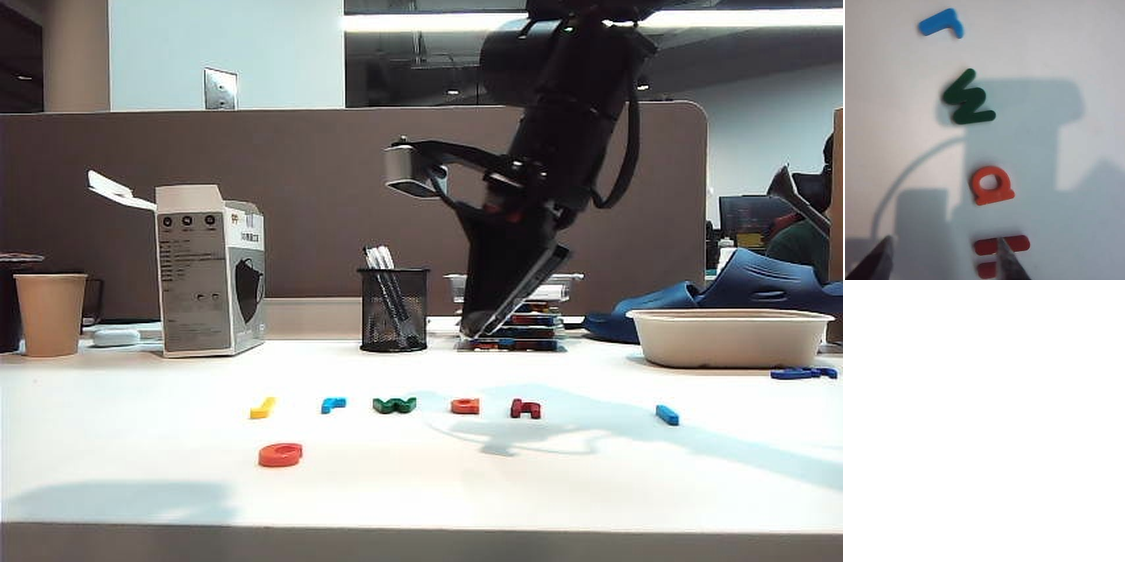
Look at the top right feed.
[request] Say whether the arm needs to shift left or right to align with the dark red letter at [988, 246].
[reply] right
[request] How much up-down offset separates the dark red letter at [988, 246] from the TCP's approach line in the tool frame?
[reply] down: 5 centimeters
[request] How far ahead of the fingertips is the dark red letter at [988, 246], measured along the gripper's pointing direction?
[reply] 4 centimeters
